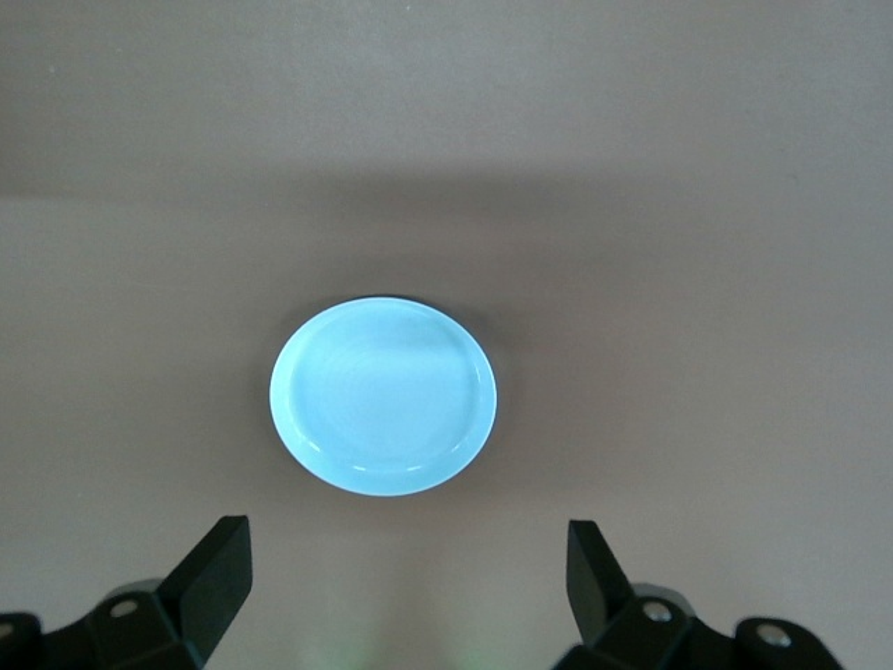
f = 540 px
How much more must the gripper move forward for its fingers to be level with the plate at <383, 387>?
[A] 13.1 centimeters
[B] 45.2 centimeters
[C] 29.9 centimeters
[D] 19.8 centimeters
Answer: C
How far apart sideways are the gripper tips and the plate at <383, 387>, and in what direction?
[A] 4.4 centimeters left
[B] 4.4 centimeters right
Answer: A
